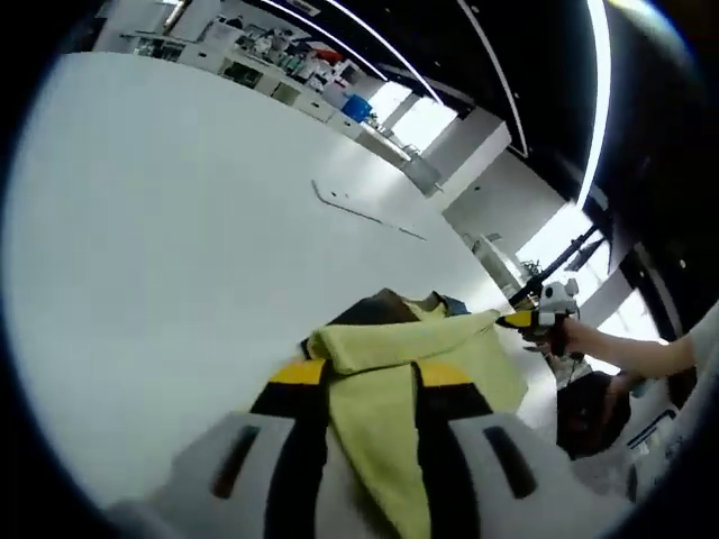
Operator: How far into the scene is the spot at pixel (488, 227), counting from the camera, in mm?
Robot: ~4605 mm.
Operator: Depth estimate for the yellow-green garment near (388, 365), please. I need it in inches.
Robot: ~6.7 in.
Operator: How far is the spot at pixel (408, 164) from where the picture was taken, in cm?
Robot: ~283.5 cm.
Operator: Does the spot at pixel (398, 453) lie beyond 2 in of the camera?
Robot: Yes.
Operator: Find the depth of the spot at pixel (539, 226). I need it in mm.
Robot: ~3889 mm.
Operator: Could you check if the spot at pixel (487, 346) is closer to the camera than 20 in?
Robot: Yes.
